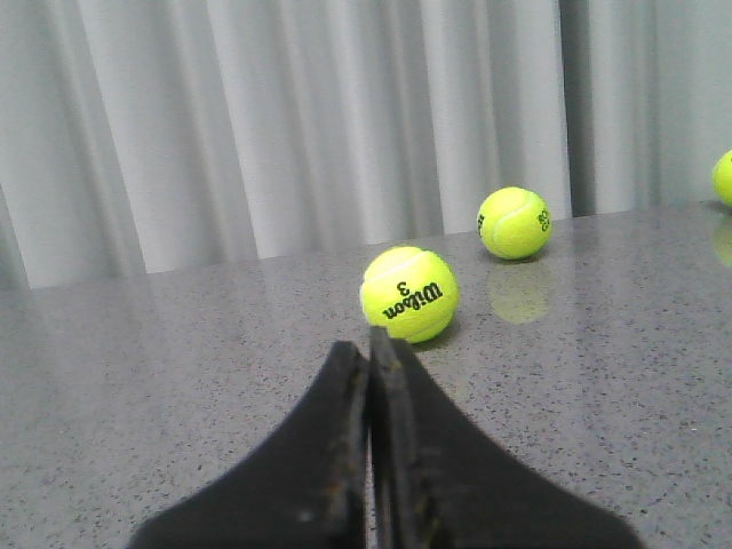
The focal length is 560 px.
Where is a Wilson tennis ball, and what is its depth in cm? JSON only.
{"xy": [410, 292], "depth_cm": 36.4}
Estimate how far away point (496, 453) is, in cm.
7.6
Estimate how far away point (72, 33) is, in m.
0.629
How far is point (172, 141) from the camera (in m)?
0.656
